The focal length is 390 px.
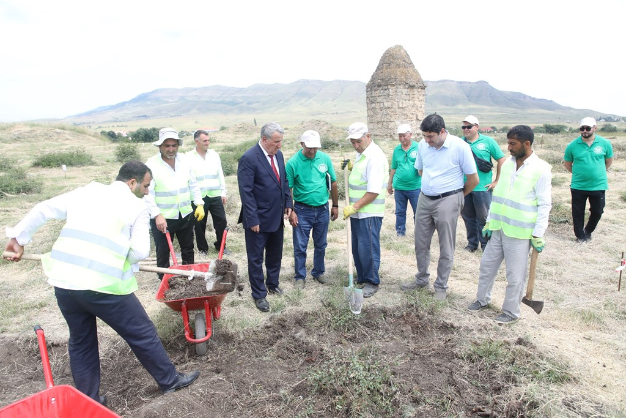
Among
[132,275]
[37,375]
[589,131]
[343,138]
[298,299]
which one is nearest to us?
[132,275]

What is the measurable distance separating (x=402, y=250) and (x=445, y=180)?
2.25m

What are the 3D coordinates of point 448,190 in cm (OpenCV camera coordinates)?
(144, -20, 416)

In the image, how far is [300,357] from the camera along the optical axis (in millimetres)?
3402

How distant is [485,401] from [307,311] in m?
1.84

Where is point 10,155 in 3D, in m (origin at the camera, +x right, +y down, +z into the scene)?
(-15.48, -2.75, 20.03)

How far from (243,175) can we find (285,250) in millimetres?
2545

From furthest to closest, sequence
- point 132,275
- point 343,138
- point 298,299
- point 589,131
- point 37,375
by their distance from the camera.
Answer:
point 343,138
point 589,131
point 298,299
point 37,375
point 132,275

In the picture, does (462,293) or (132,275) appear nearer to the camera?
(132,275)

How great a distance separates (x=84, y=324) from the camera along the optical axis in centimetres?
281

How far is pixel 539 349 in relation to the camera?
11.0 feet

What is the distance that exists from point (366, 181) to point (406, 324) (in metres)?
1.57

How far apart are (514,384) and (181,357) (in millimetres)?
2791

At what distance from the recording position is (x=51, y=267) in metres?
2.58

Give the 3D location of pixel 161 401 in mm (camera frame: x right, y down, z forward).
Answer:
(-1074, 1367, 2783)

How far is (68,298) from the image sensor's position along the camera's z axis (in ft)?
8.58

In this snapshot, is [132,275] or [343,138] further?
[343,138]

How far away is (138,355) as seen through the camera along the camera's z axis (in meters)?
2.85

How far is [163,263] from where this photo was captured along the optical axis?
186 inches

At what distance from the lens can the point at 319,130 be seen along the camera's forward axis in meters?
26.6

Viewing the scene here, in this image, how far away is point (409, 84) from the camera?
61.8 feet

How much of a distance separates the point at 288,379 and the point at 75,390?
59.3 inches

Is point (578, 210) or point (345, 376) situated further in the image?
point (578, 210)
